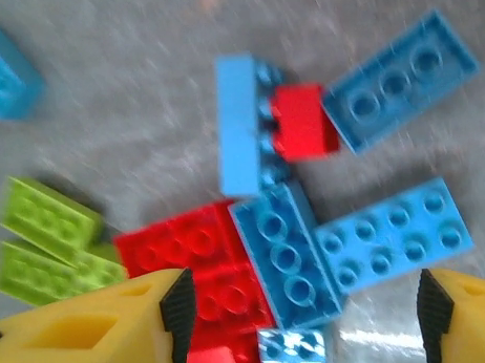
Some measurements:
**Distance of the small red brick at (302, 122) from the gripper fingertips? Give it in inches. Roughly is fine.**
~4 inches

